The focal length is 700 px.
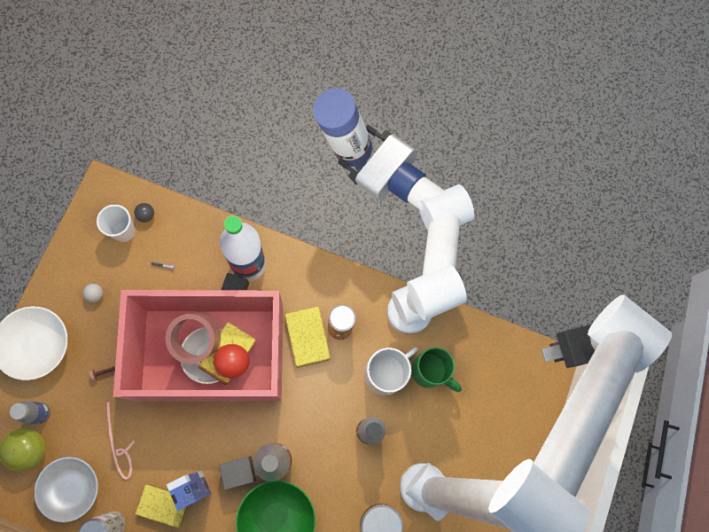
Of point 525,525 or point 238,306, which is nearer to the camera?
point 525,525

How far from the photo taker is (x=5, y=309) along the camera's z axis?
2.112m

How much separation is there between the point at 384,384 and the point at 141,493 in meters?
0.538

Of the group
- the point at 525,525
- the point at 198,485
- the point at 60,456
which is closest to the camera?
the point at 525,525

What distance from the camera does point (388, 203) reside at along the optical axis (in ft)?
7.405

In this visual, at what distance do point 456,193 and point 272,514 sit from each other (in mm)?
735

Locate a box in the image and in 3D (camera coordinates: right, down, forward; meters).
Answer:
(188, 489), at (-0.292, 0.393, 1.237)

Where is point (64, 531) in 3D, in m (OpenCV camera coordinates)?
(-0.573, 0.524, 1.392)

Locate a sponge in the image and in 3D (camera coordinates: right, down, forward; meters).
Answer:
[307,337], at (-0.097, 0.149, 1.476)

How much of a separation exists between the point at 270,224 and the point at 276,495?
999 millimetres

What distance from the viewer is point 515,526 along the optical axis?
0.729 m

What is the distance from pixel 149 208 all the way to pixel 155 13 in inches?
44.97

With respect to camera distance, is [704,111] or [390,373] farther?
[704,111]

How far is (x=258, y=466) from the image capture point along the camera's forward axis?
1309 millimetres

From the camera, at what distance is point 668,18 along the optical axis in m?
2.477

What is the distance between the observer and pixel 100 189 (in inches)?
61.53

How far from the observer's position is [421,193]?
1303mm

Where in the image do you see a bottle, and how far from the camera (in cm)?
[242,249], 132.7 cm

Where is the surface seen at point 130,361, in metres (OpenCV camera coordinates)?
(-0.435, 0.185, 1.371)

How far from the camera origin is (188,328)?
4.913ft
